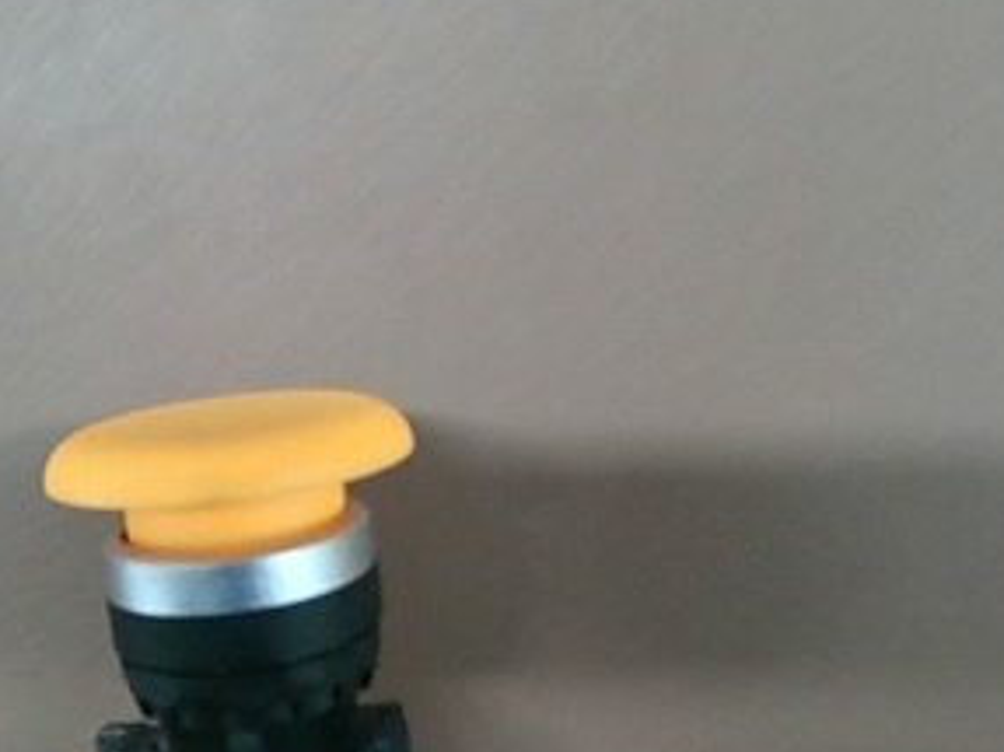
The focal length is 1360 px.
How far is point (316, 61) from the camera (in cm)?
17.3
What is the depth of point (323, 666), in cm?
14.1
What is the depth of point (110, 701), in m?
0.184
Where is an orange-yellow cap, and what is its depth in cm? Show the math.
Pixel: (215, 473)
Opposite edges: (47, 475), (362, 475)
Span in pixels = 362 − 47 = 315 px
Actual span ≈ 3.3 cm
Distance = focal length × actual span ÷ span in pixels = 1360 × 3.3 ÷ 315 = 14.2 cm
